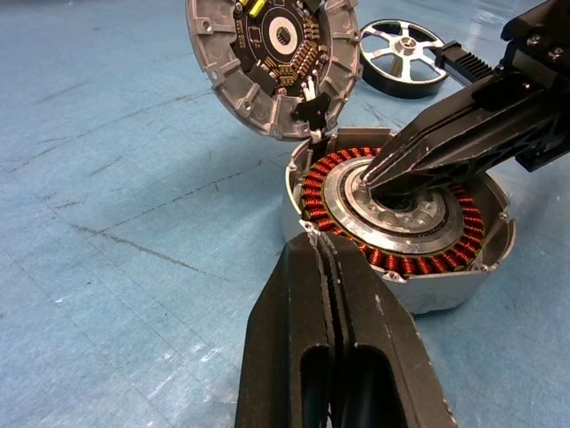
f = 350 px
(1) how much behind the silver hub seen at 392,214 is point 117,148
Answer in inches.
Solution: My estimate is 2.2 in.
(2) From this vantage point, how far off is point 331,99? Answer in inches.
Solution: 6.7 in.
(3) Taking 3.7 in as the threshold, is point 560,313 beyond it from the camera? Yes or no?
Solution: Yes
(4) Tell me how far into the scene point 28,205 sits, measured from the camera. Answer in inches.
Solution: 6.2 in.
